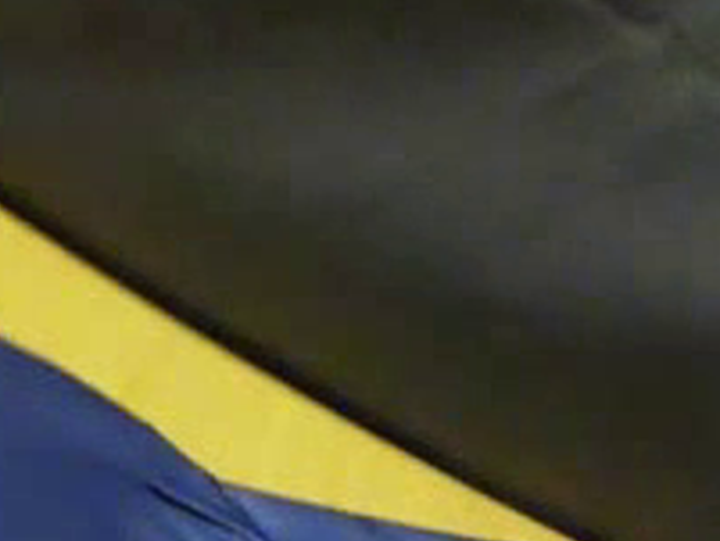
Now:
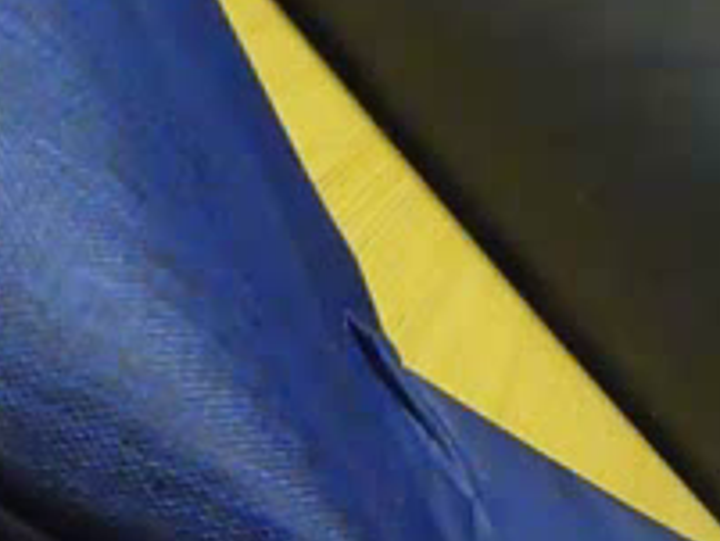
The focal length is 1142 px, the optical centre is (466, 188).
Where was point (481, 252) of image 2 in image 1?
[287, 387]
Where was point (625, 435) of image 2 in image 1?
[447, 486]
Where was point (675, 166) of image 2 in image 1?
[398, 274]
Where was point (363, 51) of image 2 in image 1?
[136, 263]
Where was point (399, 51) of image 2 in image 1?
[166, 251]
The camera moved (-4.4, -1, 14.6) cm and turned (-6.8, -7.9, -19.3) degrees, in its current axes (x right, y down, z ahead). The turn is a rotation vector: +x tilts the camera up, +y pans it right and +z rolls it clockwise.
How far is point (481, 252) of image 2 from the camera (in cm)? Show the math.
In image 1: (287, 387)
Lens distortion: too large to triangulate
Estimated depth ~ 52.3 cm
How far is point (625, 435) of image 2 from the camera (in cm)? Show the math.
In image 1: (447, 486)
Lens distortion: too large to triangulate
Estimated depth ~ 52.6 cm
